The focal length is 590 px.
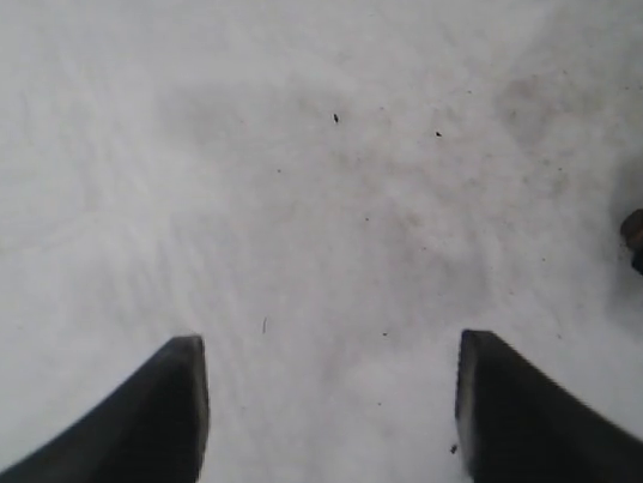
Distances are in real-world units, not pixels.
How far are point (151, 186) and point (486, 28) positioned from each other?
18.8 centimetres

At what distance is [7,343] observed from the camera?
24.4 centimetres

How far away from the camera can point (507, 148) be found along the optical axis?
28.6 centimetres

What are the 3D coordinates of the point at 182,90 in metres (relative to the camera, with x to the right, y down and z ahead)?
(-0.066, -0.072, 0.280)

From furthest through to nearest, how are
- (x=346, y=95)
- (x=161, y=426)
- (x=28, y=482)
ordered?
(x=346, y=95)
(x=161, y=426)
(x=28, y=482)

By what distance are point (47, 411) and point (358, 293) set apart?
0.437ft

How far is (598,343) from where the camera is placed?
0.868 feet

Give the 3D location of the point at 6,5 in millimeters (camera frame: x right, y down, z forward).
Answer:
(-152, -114, 284)

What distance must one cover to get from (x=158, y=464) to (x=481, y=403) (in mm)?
56

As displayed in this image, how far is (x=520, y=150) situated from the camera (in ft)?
0.940

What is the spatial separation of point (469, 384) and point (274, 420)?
14.5 centimetres

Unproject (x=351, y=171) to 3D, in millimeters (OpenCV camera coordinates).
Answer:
(14, -33, 276)

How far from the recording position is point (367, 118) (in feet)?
0.933

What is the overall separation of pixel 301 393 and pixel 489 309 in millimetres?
90

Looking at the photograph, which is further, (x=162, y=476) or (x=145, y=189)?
(x=145, y=189)

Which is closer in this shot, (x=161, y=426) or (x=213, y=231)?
(x=161, y=426)

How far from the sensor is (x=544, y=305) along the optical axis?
0.876 ft

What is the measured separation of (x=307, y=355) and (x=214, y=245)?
2.46 inches

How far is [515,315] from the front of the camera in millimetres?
265

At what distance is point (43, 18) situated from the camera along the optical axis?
28.4 cm

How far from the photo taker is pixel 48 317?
0.248m

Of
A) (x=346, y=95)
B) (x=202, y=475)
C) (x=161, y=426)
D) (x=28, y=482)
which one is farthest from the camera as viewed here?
(x=346, y=95)
